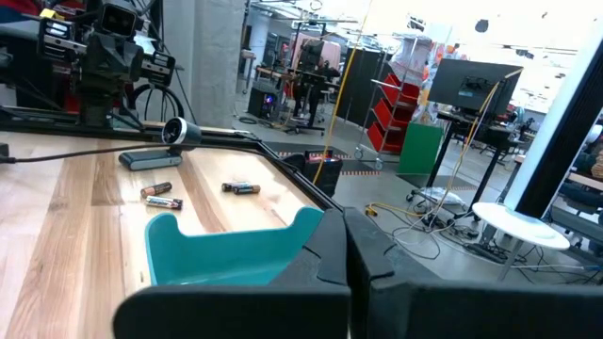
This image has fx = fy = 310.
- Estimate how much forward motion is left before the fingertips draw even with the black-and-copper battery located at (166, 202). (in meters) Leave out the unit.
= 0.307
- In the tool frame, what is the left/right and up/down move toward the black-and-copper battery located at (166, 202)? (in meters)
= 0.219 left / 0.146 down
